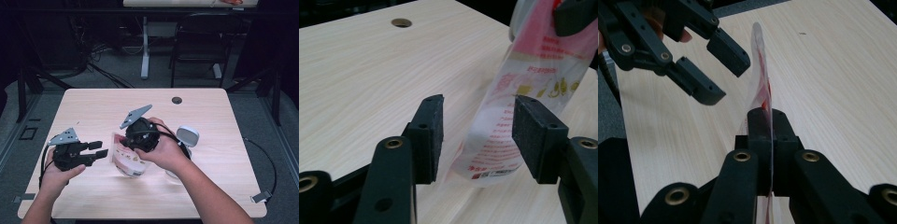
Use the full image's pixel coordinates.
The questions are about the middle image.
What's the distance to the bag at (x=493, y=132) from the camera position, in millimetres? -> About 158 millimetres from the camera.
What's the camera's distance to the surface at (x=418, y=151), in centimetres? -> The camera is 8.2 centimetres from the surface at (x=418, y=151).
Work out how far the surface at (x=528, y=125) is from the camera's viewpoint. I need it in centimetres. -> I'd say 9.1 centimetres.
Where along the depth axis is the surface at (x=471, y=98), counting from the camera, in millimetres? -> Looks like 361 millimetres.
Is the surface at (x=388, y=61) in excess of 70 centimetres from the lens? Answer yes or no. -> no
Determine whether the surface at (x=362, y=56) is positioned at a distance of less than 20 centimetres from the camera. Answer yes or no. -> no
